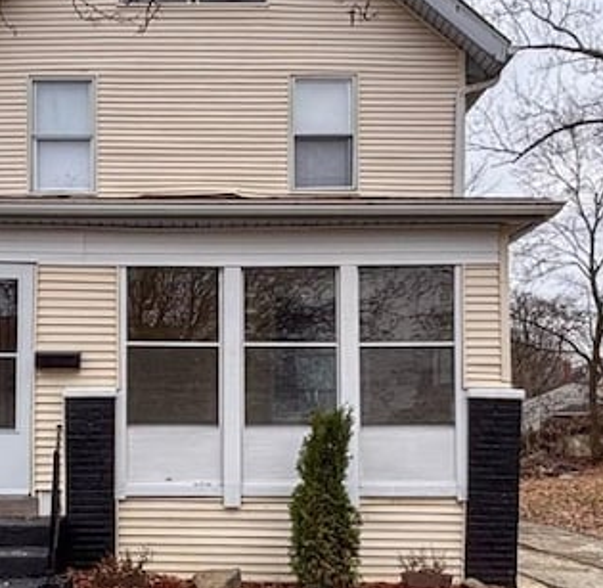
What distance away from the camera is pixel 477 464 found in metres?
8.33

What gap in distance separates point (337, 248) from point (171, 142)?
7.98ft

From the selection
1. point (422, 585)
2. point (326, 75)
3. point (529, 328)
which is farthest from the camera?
point (529, 328)

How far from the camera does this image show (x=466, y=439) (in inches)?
331

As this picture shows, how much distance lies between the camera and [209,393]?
344 inches

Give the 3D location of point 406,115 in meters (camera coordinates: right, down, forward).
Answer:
(1.07, -1.82, 9.91)

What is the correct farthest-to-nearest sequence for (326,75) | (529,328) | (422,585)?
(529,328) → (326,75) → (422,585)

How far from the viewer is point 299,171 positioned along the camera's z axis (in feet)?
32.7

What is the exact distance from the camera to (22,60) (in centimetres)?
1012

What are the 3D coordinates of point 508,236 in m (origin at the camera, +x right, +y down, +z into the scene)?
(1.82, -0.50, 8.53)

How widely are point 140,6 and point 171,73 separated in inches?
28.4

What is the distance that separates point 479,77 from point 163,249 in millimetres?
3973

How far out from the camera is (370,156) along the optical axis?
9.88 m

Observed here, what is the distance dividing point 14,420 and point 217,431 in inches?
70.1

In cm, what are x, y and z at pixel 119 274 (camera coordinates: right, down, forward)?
(-158, -18, 880)

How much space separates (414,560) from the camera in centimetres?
838

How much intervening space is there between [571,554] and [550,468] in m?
11.6

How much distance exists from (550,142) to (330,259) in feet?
51.2

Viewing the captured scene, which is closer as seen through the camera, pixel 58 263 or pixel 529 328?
pixel 58 263

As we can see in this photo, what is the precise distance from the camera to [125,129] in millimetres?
10021

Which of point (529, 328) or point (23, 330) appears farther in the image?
point (529, 328)

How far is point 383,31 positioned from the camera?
9.97m

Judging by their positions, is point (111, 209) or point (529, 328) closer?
point (111, 209)
